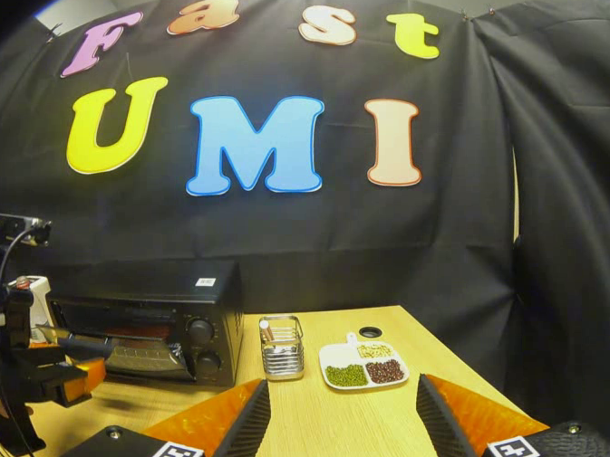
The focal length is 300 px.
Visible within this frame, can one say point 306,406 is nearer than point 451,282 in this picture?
Yes

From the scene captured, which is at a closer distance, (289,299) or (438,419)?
(438,419)

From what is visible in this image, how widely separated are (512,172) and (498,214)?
0.569 feet

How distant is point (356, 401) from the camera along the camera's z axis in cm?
37.0

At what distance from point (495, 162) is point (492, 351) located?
70.6 cm

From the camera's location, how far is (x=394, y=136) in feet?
2.456

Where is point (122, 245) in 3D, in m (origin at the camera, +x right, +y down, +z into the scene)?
(-0.515, 0.037, 0.702)

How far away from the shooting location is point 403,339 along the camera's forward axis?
22.17 inches

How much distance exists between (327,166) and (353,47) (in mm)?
460

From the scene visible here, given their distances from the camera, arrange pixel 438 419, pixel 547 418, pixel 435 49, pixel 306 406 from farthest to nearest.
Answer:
1. pixel 435 49
2. pixel 547 418
3. pixel 306 406
4. pixel 438 419

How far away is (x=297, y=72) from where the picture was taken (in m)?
0.712

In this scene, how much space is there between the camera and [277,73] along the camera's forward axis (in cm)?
70.7

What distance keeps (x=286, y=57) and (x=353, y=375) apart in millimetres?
903

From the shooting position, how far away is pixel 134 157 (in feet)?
2.238

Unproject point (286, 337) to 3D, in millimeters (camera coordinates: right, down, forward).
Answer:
(-36, 222, 488)

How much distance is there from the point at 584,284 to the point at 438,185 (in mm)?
526

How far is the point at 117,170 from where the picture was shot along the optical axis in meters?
0.679

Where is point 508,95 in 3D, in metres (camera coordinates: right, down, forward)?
(0.651, -0.544, 0.705)

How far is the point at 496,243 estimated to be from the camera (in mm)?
751

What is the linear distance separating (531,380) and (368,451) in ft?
2.356

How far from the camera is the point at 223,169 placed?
71.5 centimetres

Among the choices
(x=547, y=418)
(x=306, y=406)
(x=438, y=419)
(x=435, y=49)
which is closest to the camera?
(x=438, y=419)
